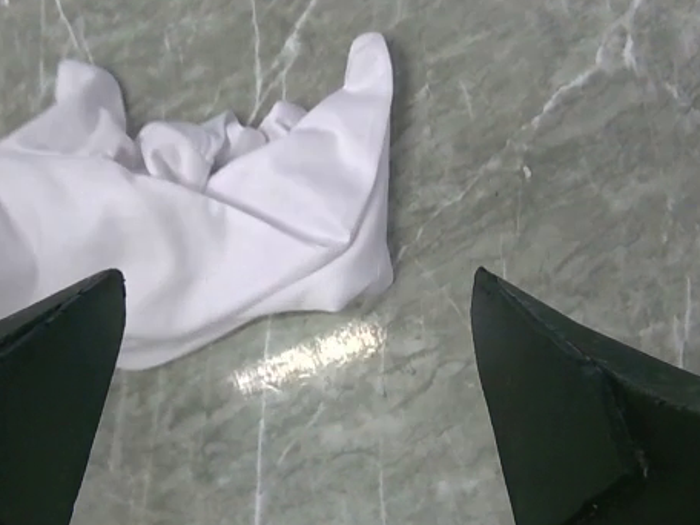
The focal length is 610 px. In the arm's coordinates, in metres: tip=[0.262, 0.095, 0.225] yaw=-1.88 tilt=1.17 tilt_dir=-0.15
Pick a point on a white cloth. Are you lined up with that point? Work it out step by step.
White cloth: at (231, 223)
Going straight down, the gripper lands at: (443, 339)
Offset right in the picture ≈ -0.120 m
Offset up in the picture ≈ 0.070 m
Picture right, in the arm's axes = (cos(yaw), sin(yaw)) = (cos(-1.88), sin(-1.88)) = (-0.304, -0.953)
Picture up, in the arm's axes = (-sin(yaw), cos(yaw)) = (0.953, -0.304)
Move = offset right · picture right + offset up · picture up = -0.120 · (-0.304, -0.953) + 0.070 · (0.953, -0.304) = (0.103, 0.093) m
Target = tip + move = (0.262, 0.095) + (0.103, 0.093) = (0.365, 0.188) m
Distance to move = √(0.103² + 0.093²) = 0.139 m
Lined up (within 0.02 m)? 0.139 ≥ 0.02, so no
